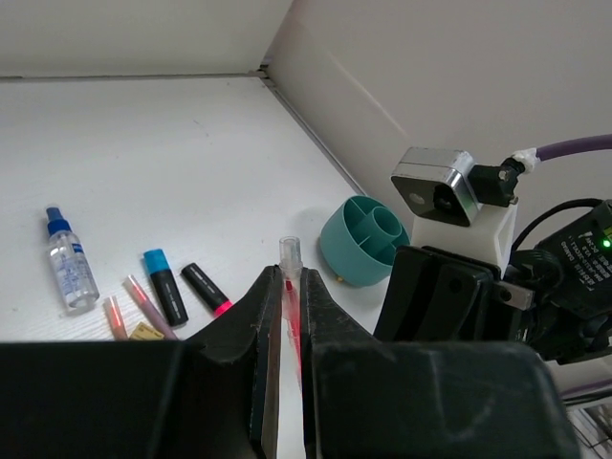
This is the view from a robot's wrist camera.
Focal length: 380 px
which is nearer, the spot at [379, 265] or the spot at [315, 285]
The closer one is the spot at [315, 285].
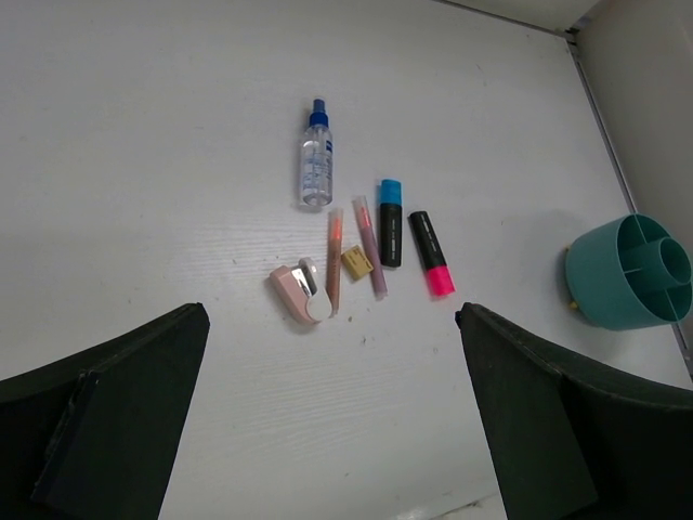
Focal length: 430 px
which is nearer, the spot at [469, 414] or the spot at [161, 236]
The closer one is the spot at [161, 236].
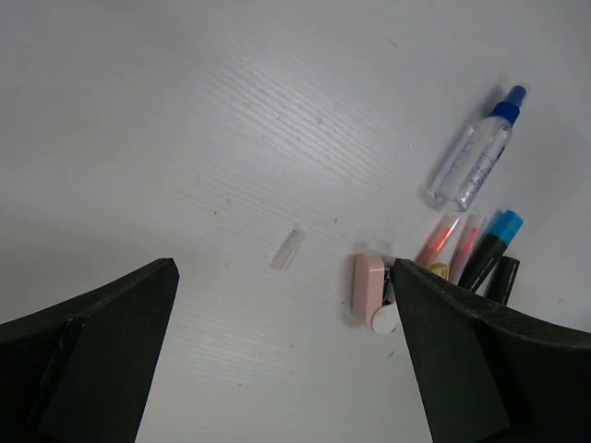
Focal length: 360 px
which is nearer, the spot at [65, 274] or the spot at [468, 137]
The closer one is the spot at [65, 274].
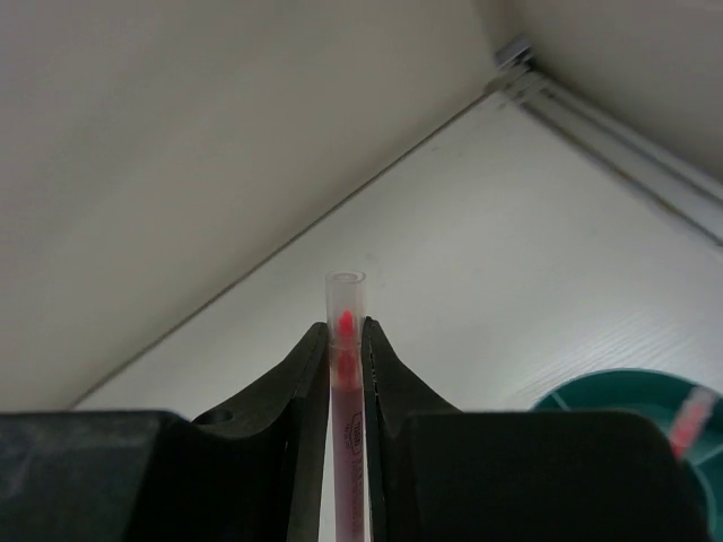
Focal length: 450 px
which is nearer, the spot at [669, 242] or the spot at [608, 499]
The closer one is the spot at [608, 499].
